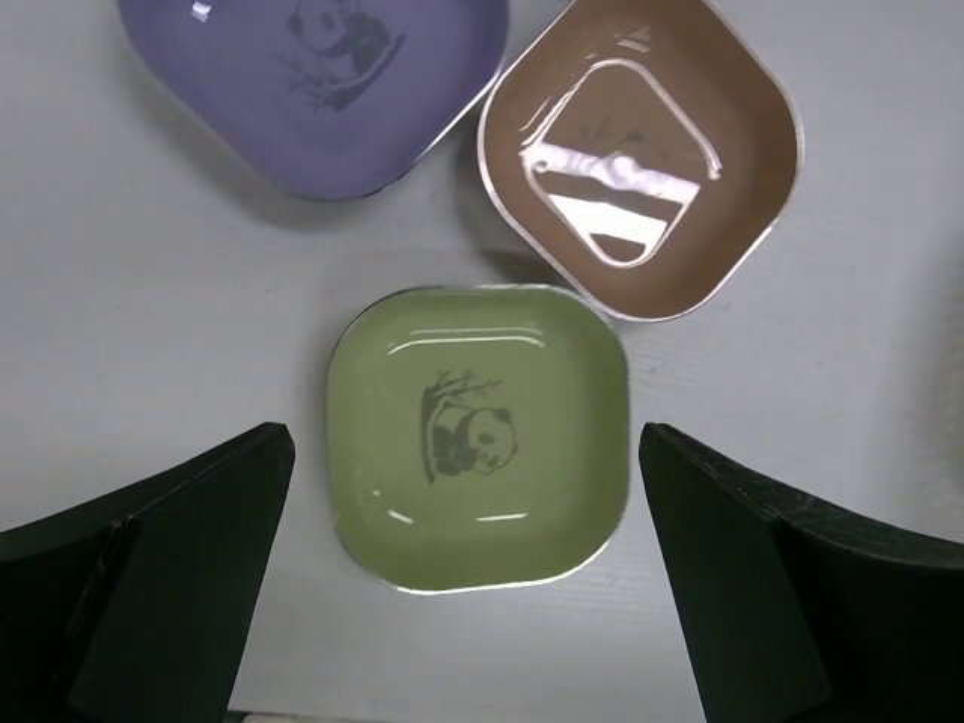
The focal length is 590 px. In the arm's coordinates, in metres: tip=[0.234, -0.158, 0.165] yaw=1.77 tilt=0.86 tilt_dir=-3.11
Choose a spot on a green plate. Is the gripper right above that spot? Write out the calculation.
Green plate: pixel (479, 399)
Spot straight below the gripper: (419, 388)
Gap right in the picture ~ 0.031 m
Gap up in the picture ~ -0.006 m
Picture right, in the arm's axes = (cos(yaw), sin(yaw)) = (cos(1.77), sin(1.77)) = (-0.198, 0.980)
Picture up, in the arm's axes = (-sin(yaw), cos(yaw)) = (-0.980, -0.198)
Move = gap right * picture right + gap up * picture up = 0.031 * (-0.198, 0.980) + (-0.006) * (-0.980, -0.198) = (0.000, 0.032) m
Goal = tip + move = (0.234, -0.158) + (0.000, 0.032) = (0.234, -0.126) m
Length of the move = sqrt(0.000**2 + 0.032**2) = 0.032 m
Lined up (within 0.02 m)? 0.032 >= 0.02, so no
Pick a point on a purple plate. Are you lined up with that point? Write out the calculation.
Purple plate: pixel (329, 94)
Spot straight below the gripper: (419, 388)
Gap right in the picture ~ -0.042 m
Gap up in the picture ~ 0.142 m
Picture right, in the arm's axes = (cos(yaw), sin(yaw)) = (cos(1.77), sin(1.77)) = (-0.198, 0.980)
Picture up, in the arm's axes = (-sin(yaw), cos(yaw)) = (-0.980, -0.198)
Move = gap right * picture right + gap up * picture up = -0.042 * (-0.198, 0.980) + 0.142 * (-0.980, -0.198) = (-0.131, -0.069) m
Goal = tip + move = (0.234, -0.158) + (-0.131, -0.069) = (0.103, -0.227) m
Length of the move = sqrt((-0.131)**2 + (-0.069)**2) = 0.148 m
Lined up (within 0.02 m)? 0.148 >= 0.02, so no
